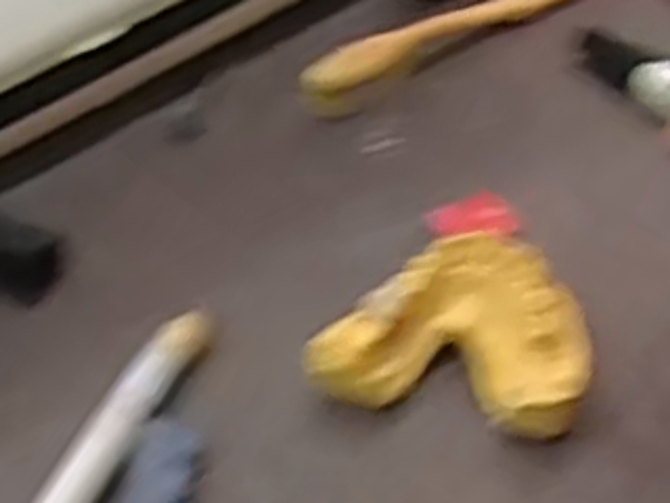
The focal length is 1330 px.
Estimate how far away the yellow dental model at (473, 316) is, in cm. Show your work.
Edge pixels: (305, 348), (593, 348)
Actual size ≈ 7.6 cm
Size in pixels = 593 - 305 = 288 px
Depth = focal length * actual size / size in pixels = 1330 * 7.6 / 288 = 35.1 cm
